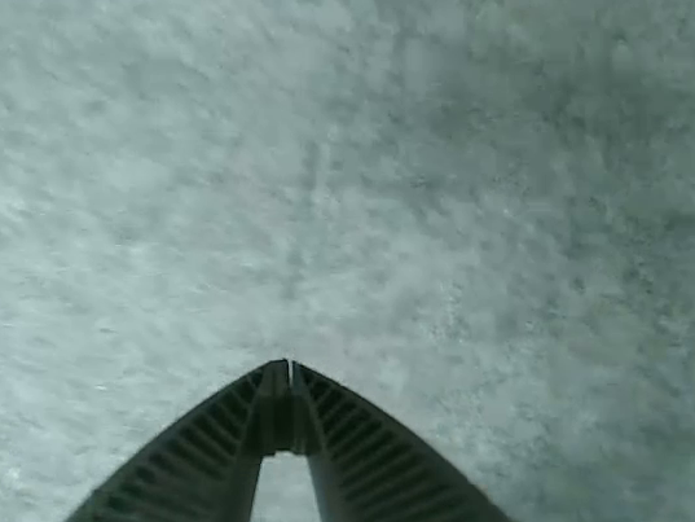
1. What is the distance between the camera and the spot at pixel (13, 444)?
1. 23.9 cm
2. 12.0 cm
1
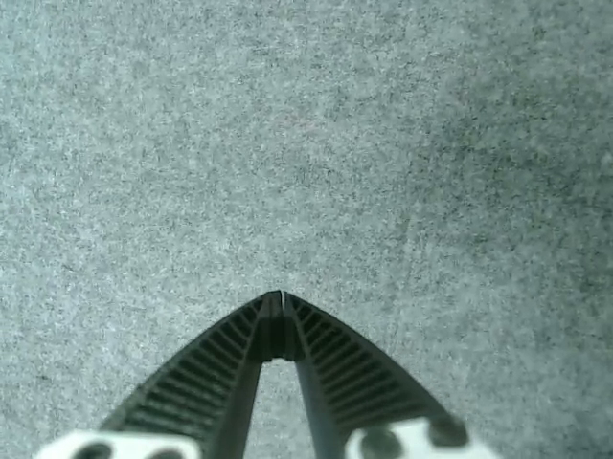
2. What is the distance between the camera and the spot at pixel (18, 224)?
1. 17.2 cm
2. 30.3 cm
2
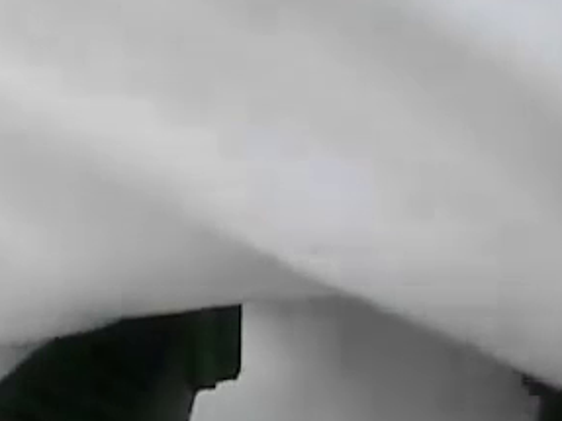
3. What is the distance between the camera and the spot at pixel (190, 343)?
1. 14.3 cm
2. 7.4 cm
1
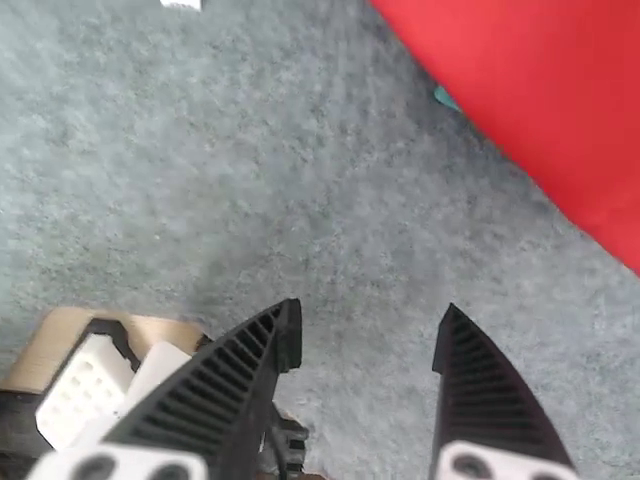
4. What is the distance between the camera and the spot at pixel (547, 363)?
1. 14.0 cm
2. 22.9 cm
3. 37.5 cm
2
